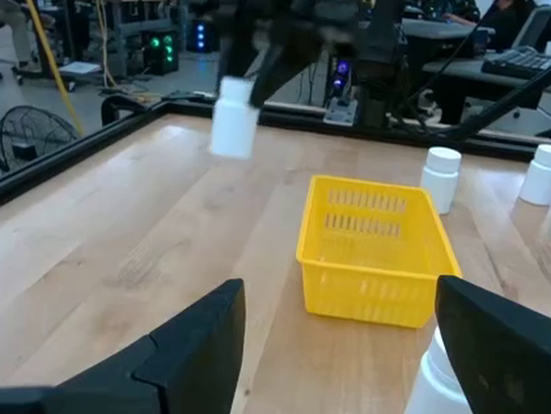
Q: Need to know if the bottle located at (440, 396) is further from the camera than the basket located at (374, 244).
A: No.
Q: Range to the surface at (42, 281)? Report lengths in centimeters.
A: 34.4 centimeters.
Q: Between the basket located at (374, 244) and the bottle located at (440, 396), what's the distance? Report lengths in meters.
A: 0.218 meters.
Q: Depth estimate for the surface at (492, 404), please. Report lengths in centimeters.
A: 7.8 centimeters.
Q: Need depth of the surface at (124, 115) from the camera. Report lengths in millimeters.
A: 710 millimeters.
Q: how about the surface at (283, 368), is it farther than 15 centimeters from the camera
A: Yes.
